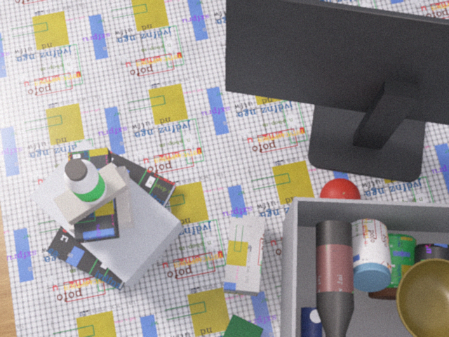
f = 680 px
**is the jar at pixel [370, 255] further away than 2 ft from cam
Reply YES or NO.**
YES

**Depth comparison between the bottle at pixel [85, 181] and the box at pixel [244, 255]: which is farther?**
the box

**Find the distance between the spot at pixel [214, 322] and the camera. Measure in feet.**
approximately 4.1 ft

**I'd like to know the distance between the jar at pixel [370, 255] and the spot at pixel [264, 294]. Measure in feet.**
approximately 0.8 ft

